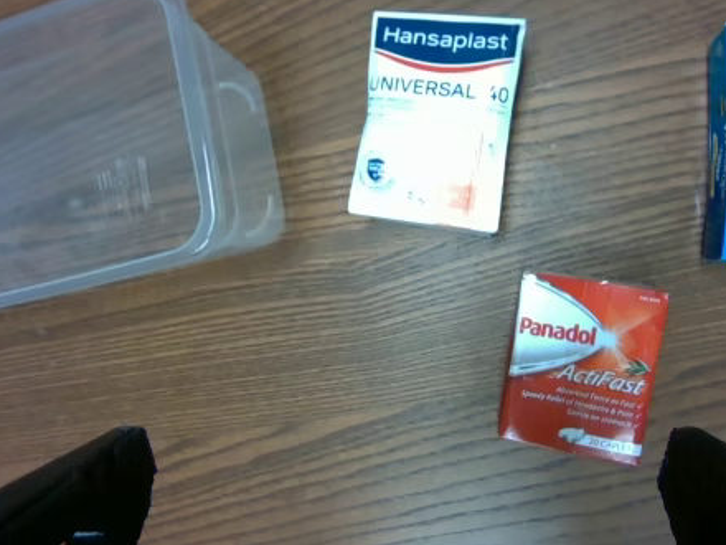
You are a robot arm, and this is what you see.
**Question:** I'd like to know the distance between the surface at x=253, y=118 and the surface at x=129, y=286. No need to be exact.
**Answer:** 15 centimetres.

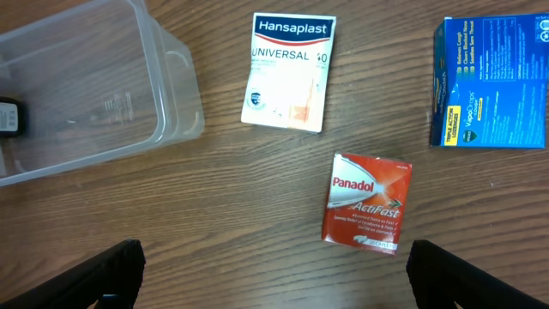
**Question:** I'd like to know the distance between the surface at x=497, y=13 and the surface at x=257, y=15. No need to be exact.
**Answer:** 22 centimetres.

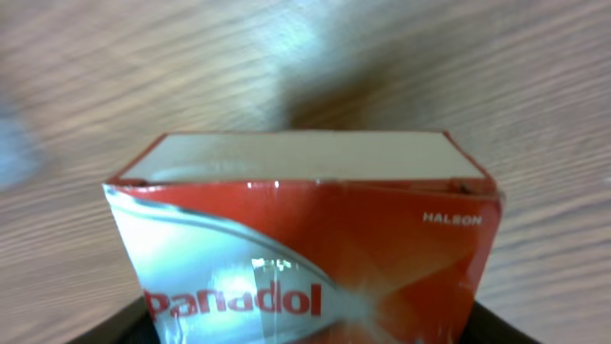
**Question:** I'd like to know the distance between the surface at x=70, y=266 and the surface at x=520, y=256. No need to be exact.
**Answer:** 27 centimetres.

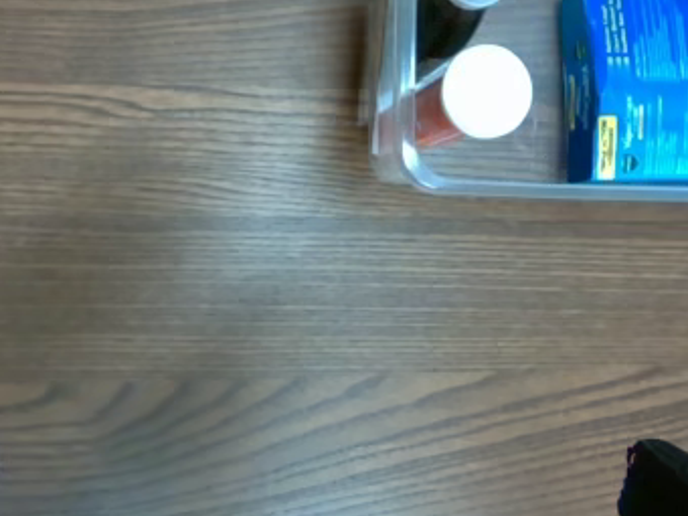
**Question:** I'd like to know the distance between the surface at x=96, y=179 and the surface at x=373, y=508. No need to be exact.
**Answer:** 24 centimetres.

